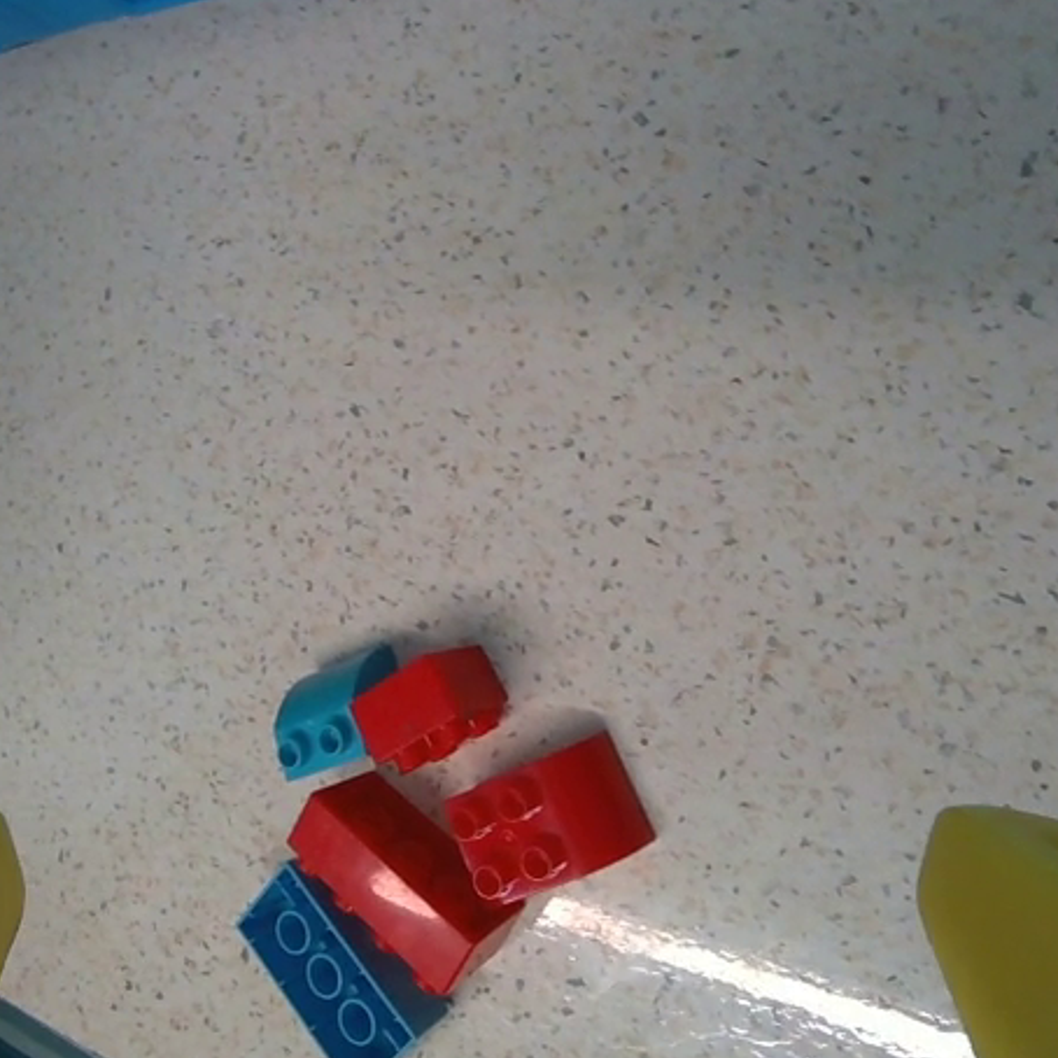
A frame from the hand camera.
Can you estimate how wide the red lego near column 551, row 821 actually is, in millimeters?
31 millimeters

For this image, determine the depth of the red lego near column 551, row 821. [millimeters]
241 millimeters

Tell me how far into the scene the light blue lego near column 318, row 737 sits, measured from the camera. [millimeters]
264 millimeters

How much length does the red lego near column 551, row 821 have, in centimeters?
5.0 centimeters

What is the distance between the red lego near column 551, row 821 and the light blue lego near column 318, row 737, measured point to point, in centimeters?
7.1 centimeters

